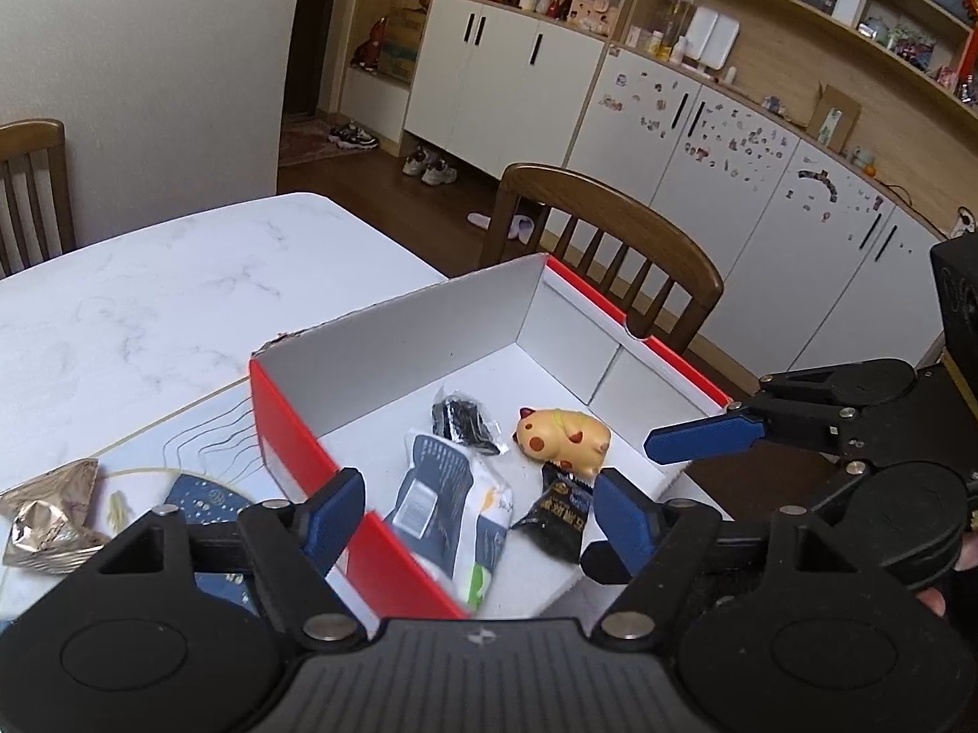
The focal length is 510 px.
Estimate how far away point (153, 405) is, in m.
0.35
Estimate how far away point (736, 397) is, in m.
1.82
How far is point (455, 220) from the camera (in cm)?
231.4
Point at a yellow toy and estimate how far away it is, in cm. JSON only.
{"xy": [573, 441], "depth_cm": 38.2}
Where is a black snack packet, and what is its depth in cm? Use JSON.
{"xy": [554, 524], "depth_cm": 33.4}
